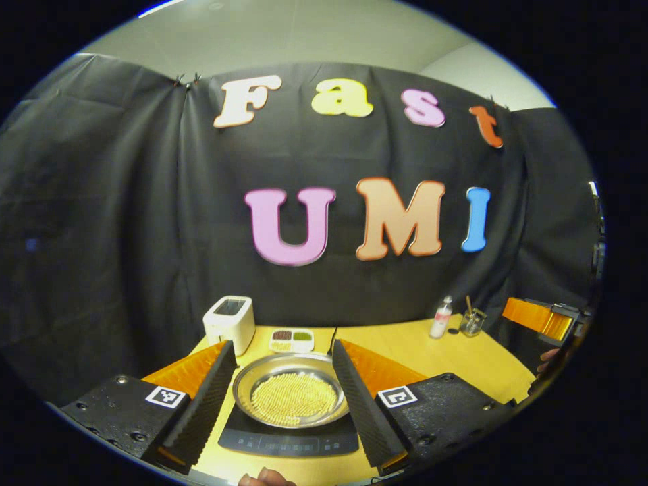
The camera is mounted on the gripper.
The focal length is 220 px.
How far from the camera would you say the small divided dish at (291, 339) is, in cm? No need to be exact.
67

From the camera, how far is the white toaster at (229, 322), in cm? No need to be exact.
53

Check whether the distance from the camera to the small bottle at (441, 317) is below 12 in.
No.

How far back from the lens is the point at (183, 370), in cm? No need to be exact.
8

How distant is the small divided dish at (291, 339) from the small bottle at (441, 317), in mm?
544

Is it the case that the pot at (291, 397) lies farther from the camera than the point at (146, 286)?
No.

